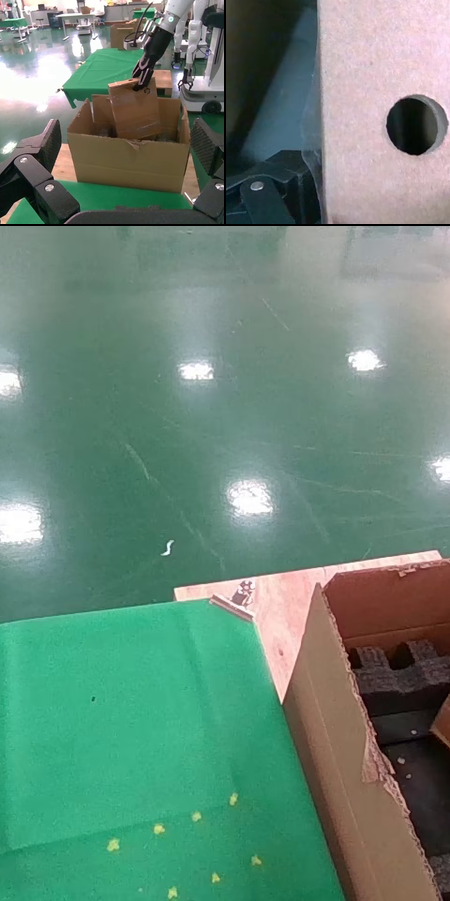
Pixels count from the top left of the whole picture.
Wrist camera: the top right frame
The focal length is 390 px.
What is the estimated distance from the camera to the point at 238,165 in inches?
19.79

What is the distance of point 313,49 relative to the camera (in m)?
0.508

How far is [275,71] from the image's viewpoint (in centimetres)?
52.5

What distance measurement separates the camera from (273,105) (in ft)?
1.686

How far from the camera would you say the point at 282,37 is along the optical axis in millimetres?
522

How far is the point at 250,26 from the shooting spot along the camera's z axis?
0.494 metres

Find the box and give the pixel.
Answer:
[393, 37]

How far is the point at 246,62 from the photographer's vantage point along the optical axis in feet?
1.686
